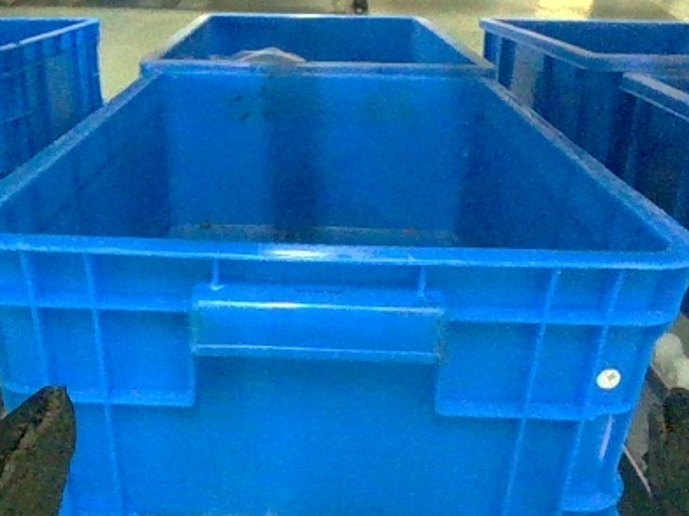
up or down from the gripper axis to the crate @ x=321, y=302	down
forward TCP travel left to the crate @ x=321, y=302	15.6 cm
